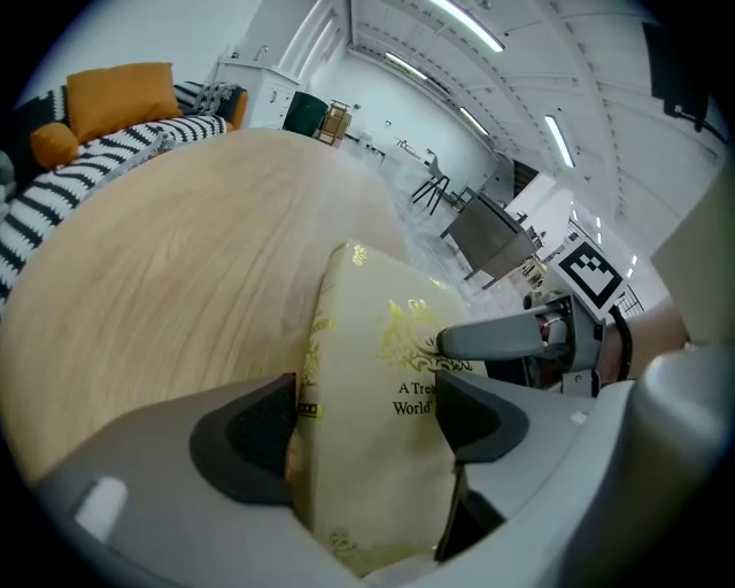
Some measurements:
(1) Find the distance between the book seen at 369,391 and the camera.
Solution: 100 millimeters
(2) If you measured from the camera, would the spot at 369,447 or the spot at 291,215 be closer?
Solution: the spot at 369,447
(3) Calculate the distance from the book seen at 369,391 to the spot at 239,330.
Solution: 100 millimeters
